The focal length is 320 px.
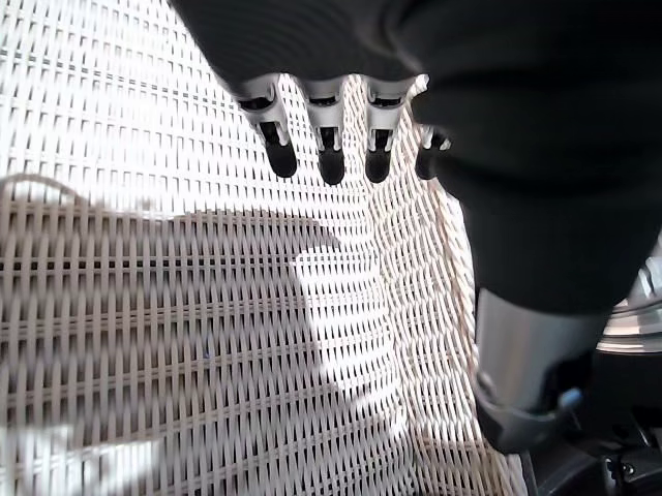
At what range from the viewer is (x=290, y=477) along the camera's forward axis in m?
0.181

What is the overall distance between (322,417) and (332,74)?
0.610ft

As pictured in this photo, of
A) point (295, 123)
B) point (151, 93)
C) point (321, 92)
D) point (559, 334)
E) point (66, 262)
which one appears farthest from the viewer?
point (295, 123)

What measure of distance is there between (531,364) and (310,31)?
0.083 meters

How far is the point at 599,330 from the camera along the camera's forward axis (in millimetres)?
63

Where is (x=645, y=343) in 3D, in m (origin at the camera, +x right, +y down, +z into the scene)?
(0.251, 0.062, 0.264)

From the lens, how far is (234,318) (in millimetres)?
187

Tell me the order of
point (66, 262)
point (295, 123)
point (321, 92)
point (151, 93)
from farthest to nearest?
point (295, 123), point (151, 93), point (66, 262), point (321, 92)

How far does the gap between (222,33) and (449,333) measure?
0.208 metres

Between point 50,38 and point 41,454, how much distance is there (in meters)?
0.208

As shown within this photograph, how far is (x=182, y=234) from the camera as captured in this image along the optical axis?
0.185m

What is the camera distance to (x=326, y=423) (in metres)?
0.202

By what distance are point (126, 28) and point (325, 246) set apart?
7.25 inches

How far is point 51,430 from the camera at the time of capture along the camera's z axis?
0.134 metres

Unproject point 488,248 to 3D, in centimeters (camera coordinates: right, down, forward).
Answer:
(2.9, -0.4, 6.3)

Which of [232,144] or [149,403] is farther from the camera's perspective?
[232,144]

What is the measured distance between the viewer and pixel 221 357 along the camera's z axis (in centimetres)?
17.8

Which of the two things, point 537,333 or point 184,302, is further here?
point 184,302

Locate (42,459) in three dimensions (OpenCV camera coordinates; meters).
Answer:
(-0.120, 0.078, 0.130)

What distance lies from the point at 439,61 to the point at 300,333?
6.96 inches

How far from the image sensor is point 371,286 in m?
0.251

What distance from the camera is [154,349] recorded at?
16.3 cm
